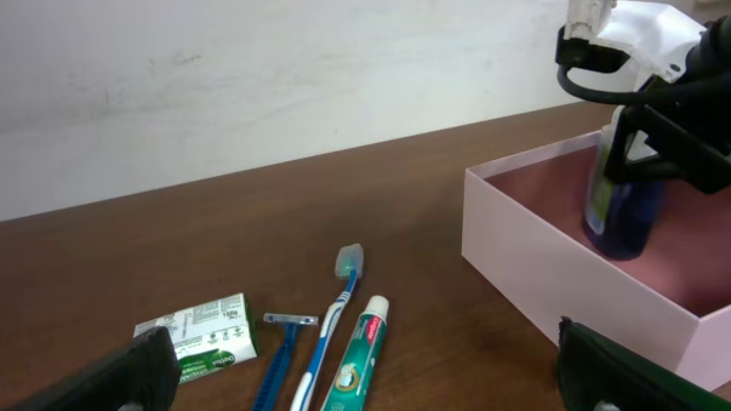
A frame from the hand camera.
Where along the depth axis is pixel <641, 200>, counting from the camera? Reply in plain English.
The range from the camera to pixel <641, 200> is 0.321m.
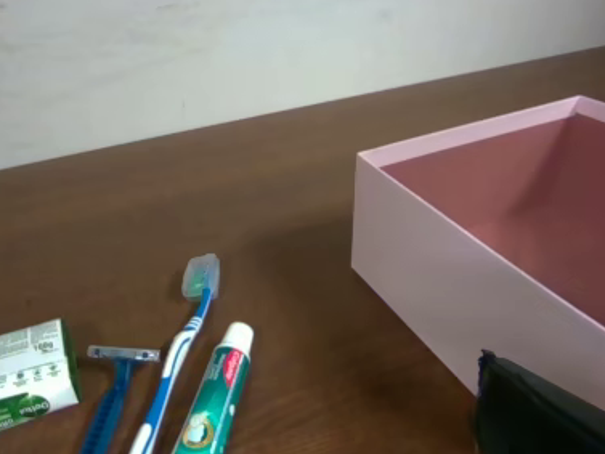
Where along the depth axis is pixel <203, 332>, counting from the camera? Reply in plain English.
The range from the camera to pixel <203, 332> is 0.340m.
